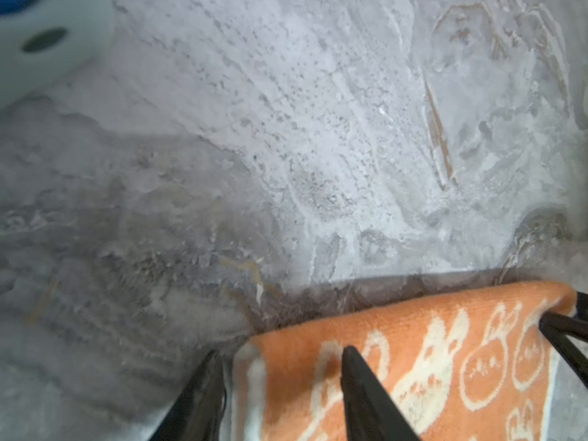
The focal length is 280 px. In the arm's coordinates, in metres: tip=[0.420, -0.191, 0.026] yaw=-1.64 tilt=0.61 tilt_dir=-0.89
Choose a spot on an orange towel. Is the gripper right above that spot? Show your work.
Orange towel: pixel (459, 355)
Where the gripper would land: (279, 365)
Error right in the image ≈ 0.112 m
Error up in the image ≈ -0.028 m (measured in the arm's xy plane; from this camera angle, the point appears above the landing spot)
Image right, in the arm's axes = (cos(yaw), sin(yaw)) = (cos(-1.64), sin(-1.64)) = (-0.069, -0.998)
Image up, in the arm's axes = (-sin(yaw), cos(yaw)) = (0.998, -0.069)
Move = error right × image right + error up × image up = 0.112 × (-0.069, -0.998) + (-0.028) × (0.998, -0.069) = (-0.036, -0.110) m
Target = tip + move = (0.420, -0.191) + (-0.036, -0.110) = (0.384, -0.301) m
Distance to move = √((-0.036)² + (-0.110)²) = 0.116 m
Lined up (within 0.02 m)? 0.116 ≥ 0.02, so no
